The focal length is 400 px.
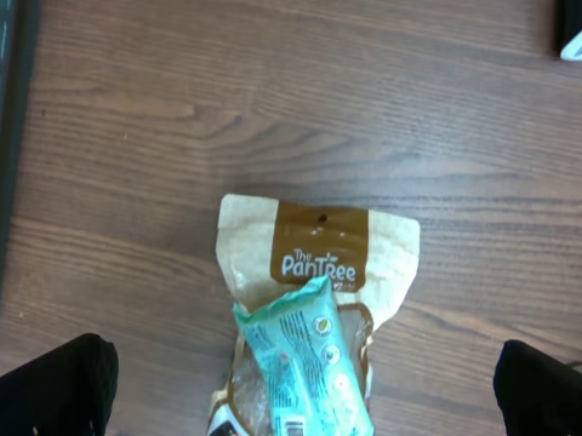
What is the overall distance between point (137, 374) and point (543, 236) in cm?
35.3

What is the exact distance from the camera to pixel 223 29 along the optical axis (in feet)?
1.050

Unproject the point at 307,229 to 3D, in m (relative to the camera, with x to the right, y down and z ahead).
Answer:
(0.012, 0.008, 0.288)

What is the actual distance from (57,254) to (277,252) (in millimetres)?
194

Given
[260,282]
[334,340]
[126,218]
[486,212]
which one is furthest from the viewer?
[126,218]

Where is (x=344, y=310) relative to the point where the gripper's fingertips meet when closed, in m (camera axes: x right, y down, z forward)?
(0.036, 0.031, 0.178)

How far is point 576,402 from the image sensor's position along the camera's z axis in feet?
0.220

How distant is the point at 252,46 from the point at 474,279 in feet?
0.852

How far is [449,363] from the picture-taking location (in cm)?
31.7

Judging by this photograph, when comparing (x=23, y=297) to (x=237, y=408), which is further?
(x=23, y=297)

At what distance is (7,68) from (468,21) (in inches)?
13.85

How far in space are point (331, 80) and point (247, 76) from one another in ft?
0.222

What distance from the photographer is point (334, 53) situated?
314 mm

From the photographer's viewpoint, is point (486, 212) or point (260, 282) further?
point (486, 212)

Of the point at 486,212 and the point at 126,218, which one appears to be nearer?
the point at 486,212

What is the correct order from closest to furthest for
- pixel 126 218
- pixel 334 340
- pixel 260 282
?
pixel 334 340, pixel 260 282, pixel 126 218

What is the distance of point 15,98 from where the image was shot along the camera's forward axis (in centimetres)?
31.2

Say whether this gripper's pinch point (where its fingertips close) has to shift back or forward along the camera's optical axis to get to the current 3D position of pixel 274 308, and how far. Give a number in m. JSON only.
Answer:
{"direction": "forward", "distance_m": 0.179}

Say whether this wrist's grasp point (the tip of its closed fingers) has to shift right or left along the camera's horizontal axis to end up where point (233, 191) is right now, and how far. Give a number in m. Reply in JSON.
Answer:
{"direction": "left", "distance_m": 0.048}

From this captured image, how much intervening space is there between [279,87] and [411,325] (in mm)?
221

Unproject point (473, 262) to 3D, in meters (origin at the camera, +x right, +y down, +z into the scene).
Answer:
(0.147, 0.036, 0.312)

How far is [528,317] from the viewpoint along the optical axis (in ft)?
1.019

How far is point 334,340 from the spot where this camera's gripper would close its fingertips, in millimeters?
172

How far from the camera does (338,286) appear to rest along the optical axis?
0.273 meters

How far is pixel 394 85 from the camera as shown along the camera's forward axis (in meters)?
0.312

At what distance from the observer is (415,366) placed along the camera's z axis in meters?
0.319

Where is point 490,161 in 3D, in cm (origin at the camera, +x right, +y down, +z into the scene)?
(15.9, -4.5, 30.8)
